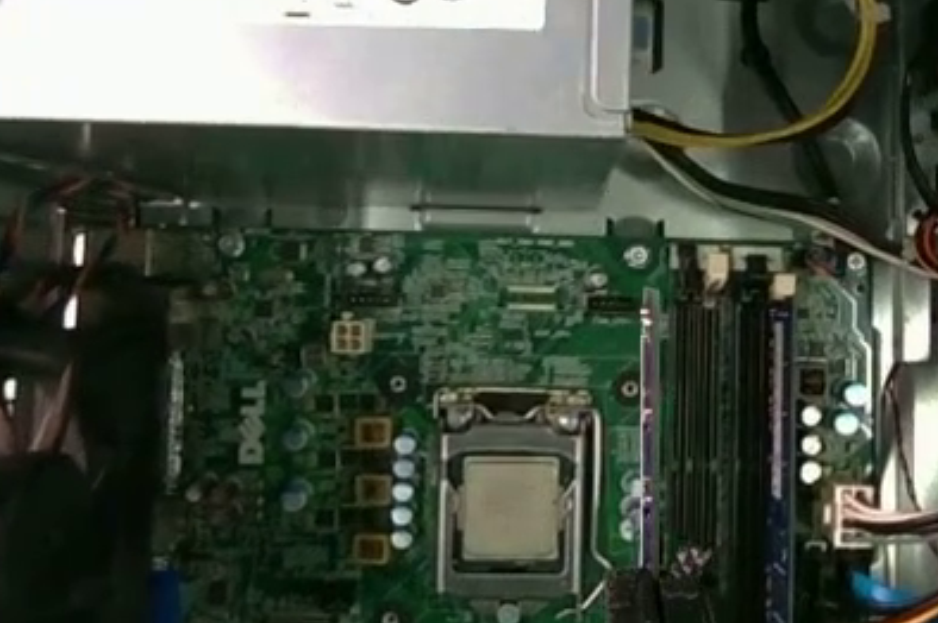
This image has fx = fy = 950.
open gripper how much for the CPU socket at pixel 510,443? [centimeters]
4.4
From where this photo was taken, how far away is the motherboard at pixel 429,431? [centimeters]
30.5
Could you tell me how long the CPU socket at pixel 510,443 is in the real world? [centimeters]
6.6
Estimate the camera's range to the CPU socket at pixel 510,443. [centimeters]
30.2
